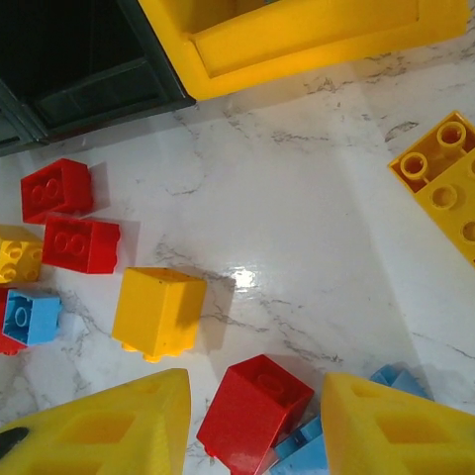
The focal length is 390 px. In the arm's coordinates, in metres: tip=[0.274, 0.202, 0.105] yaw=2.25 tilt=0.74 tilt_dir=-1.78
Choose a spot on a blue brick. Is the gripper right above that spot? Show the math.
Blue brick: pixel (31, 321)
Spot straight below the gripper: (360, 343)
Gap right in the image ≈ -0.207 m
Gap up in the image ≈ 0.003 m
Image right, in the arm's axes = (cos(yaw), sin(yaw)) = (cos(2.25), sin(2.25)) = (-0.628, 0.778)
Image up, in the arm's axes = (-sin(yaw), cos(yaw)) = (-0.778, -0.628)
Move = gap right × image right + gap up × image up = -0.207 × (-0.628, 0.778) + 0.003 × (-0.778, -0.628) = (0.128, -0.163) m
Goal = tip + move = (0.274, 0.202) + (0.128, -0.163) = (0.402, 0.039) m
Distance to move = √(0.128² + (-0.163)²) = 0.207 m
Lined up (within 0.02 m)? 0.207 ≥ 0.02, so no
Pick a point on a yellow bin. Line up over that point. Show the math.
Yellow bin: pixel (227, 47)
Spot straight below the gripper: (360, 343)
Gap right in the image ≈ -0.041 m
Gap up in the image ≈ 0.128 m
Image right, in the arm's axes = (cos(yaw), sin(yaw)) = (cos(2.25), sin(2.25)) = (-0.628, 0.778)
Image up, in the arm's axes = (-sin(yaw), cos(yaw)) = (-0.778, -0.628)
Move = gap right × image right + gap up × image up = -0.041 × (-0.628, 0.778) + 0.128 × (-0.778, -0.628) = (-0.074, -0.112) m
Goal = tip + move = (0.274, 0.202) + (-0.074, -0.112) = (0.200, 0.090) m
Distance to move = √((-0.074)² + (-0.112)²) = 0.134 m
Already lined up (within 0.02 m)? 0.134 ≥ 0.02, so no
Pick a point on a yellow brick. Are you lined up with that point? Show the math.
Yellow brick: pixel (4, 254)
Spot straight below the gripper: (360, 343)
Gap right in the image ≈ -0.232 m
Gap up in the image ≈ 0.047 m
Image right, in the arm's axes = (cos(yaw), sin(yaw)) = (cos(2.25), sin(2.25)) = (-0.628, 0.778)
Image up, in the arm's axes = (-sin(yaw), cos(yaw)) = (-0.778, -0.628)
Move = gap right × image right + gap up × image up = -0.232 × (-0.628, 0.778) + 0.047 × (-0.778, -0.628) = (0.109, -0.210) m
Goal = tip + move = (0.274, 0.202) + (0.109, -0.210) = (0.383, -0.008) m
Distance to move = √(0.109² + (-0.210)²) = 0.237 m
Lined up (within 0.02 m)? 0.237 ≥ 0.02, so no
